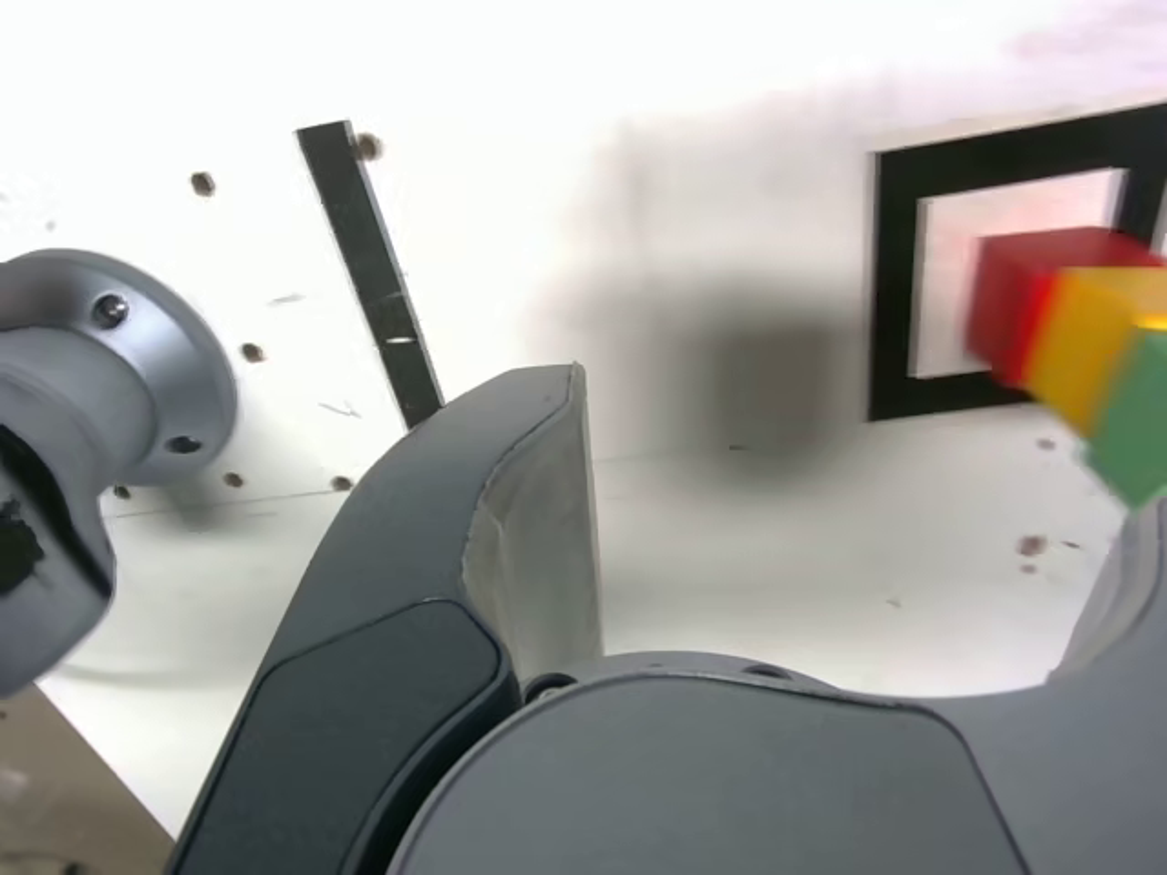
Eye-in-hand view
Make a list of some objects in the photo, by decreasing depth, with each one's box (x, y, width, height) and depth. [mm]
red block: [966, 228, 197, 158], 227 mm
yellow block: [1027, 268, 140, 170], 198 mm
green block: [1089, 332, 78, 175], 187 mm

